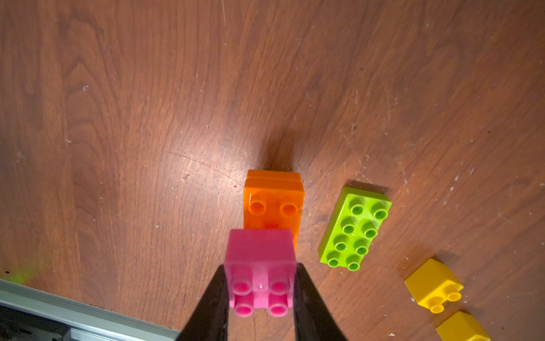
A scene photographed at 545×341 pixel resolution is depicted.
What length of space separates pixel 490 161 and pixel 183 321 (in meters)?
0.310

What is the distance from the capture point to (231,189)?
14.6 cm

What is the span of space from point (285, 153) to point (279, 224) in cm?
4.7

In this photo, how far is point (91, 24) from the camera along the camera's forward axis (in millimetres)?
112

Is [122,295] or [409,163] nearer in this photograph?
[409,163]

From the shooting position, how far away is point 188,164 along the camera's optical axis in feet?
0.461

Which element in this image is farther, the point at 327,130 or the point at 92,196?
the point at 92,196

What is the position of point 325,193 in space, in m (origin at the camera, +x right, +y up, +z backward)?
(0.045, -0.018, -0.142)

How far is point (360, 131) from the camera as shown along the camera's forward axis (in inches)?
4.84

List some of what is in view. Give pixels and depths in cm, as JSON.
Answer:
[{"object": "long green brick", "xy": [355, 228], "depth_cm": 13.5}, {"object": "pink brick", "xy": [259, 254], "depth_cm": 8.5}]

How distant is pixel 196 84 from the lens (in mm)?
119

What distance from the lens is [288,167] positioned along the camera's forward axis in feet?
0.446

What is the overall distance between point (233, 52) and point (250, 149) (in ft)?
0.183

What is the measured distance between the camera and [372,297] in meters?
0.184

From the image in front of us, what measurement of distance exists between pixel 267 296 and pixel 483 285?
0.694 feet

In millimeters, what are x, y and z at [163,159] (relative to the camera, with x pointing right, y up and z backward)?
(-74, 5, -141)

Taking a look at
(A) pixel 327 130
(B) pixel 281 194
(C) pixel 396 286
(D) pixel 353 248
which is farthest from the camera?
(C) pixel 396 286

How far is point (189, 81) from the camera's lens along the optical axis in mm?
119
